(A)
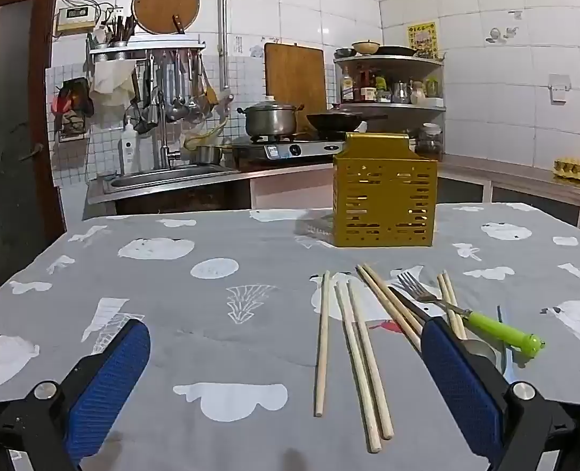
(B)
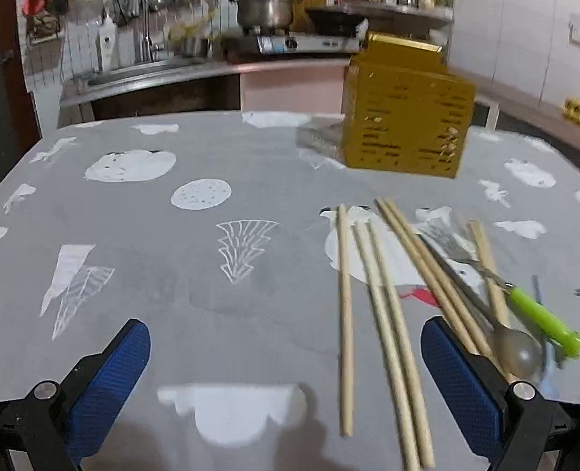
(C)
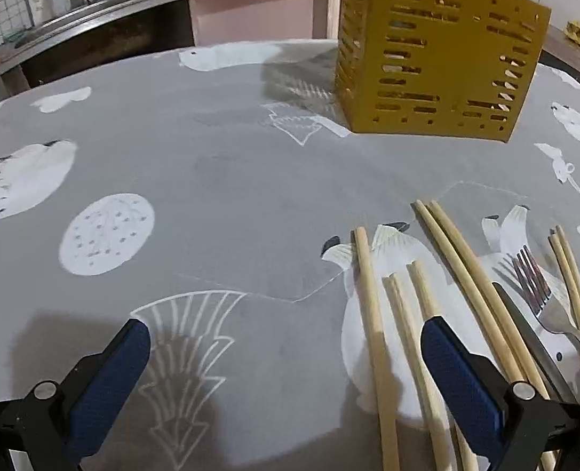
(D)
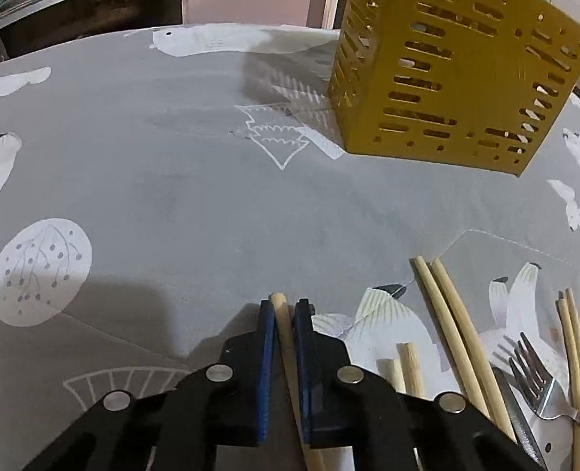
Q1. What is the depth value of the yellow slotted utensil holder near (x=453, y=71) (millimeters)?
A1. 145

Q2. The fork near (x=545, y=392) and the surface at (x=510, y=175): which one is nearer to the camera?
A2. fork near (x=545, y=392)

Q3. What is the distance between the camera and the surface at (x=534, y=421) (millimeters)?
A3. 104

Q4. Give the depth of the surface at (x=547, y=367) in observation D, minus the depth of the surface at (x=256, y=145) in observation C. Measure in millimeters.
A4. -93

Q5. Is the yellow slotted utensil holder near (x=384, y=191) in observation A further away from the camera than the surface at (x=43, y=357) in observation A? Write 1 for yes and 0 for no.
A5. 1

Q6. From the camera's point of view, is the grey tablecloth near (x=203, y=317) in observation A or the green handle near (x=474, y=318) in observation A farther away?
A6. grey tablecloth

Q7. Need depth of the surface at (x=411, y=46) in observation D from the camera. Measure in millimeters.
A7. 135

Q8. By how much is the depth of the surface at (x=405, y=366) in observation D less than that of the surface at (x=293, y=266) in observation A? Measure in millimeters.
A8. 296

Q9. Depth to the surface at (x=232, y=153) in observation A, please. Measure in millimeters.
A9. 1630

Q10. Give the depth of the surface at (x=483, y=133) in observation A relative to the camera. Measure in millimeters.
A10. 1757

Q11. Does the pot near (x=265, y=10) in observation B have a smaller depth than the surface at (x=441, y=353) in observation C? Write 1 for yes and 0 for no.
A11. 0

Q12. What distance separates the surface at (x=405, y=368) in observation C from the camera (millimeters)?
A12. 126

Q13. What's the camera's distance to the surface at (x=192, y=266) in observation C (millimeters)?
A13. 156

